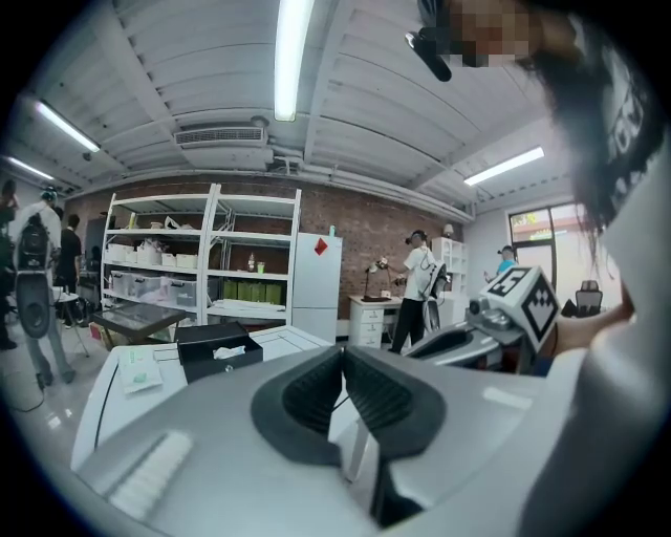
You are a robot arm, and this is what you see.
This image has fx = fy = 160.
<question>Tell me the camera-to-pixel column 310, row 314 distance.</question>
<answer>Roughly 177 cm</answer>
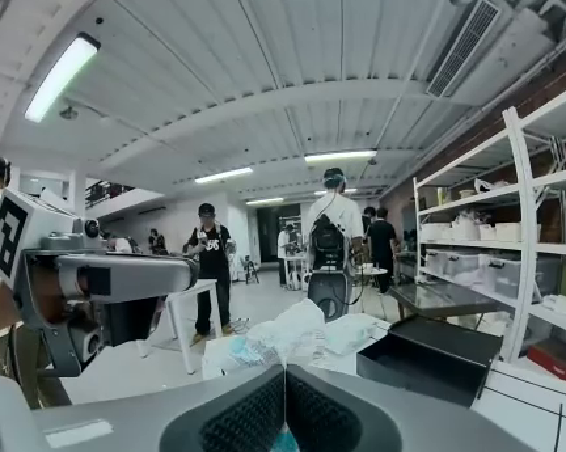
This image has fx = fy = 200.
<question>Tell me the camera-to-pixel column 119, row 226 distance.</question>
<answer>Roughly 552 cm</answer>
